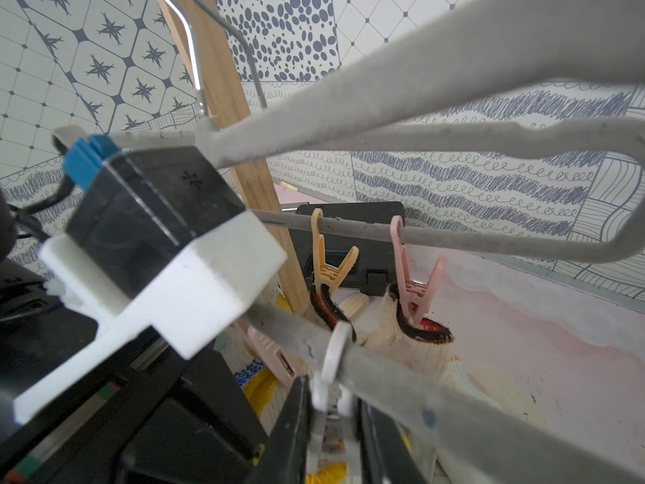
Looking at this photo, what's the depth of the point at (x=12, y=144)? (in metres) Approx. 0.518 metres
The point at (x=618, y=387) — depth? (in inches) Approx. 12.2 inches
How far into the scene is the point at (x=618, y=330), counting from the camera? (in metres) Approx. 0.351 metres
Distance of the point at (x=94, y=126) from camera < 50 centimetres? No
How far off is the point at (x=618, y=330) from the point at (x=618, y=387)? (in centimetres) Approx. 8.2 centimetres
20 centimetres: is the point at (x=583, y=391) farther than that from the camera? Yes
